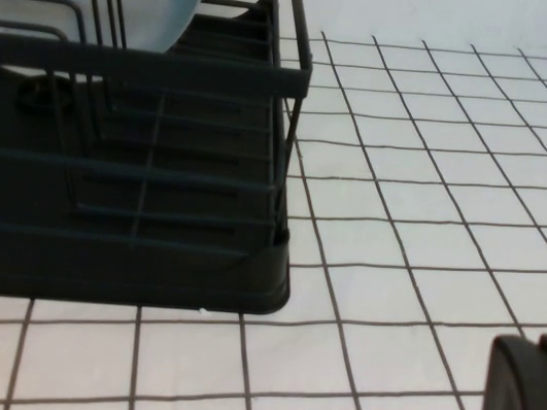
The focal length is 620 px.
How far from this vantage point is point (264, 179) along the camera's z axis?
396mm

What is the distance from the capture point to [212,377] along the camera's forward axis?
0.298 meters

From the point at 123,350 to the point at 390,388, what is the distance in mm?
132

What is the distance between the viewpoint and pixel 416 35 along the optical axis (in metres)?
0.577

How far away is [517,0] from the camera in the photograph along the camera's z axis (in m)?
0.568

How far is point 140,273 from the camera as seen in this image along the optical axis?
314 mm

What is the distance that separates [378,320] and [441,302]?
0.140ft

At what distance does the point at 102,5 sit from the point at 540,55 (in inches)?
16.65

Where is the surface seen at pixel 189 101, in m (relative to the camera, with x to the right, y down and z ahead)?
(-0.060, -0.074, 0.443)

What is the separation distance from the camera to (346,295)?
349 millimetres

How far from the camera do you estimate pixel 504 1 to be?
566mm

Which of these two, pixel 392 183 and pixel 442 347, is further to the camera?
pixel 392 183

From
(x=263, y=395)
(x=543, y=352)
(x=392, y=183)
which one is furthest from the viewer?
(x=392, y=183)

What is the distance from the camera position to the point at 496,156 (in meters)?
0.472

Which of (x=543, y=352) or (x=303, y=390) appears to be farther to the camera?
(x=303, y=390)

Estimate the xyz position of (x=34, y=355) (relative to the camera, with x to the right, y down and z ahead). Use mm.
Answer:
(-112, 71, 294)

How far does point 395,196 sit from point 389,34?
214 mm

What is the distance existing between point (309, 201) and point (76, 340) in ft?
0.558

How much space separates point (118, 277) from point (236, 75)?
13.7 centimetres

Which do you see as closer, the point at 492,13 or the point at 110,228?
the point at 110,228

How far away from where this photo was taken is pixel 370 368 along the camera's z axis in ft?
1.035

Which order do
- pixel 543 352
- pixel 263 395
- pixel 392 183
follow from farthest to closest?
pixel 392 183 → pixel 263 395 → pixel 543 352

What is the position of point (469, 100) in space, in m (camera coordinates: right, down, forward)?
(0.165, -0.089, 0.527)
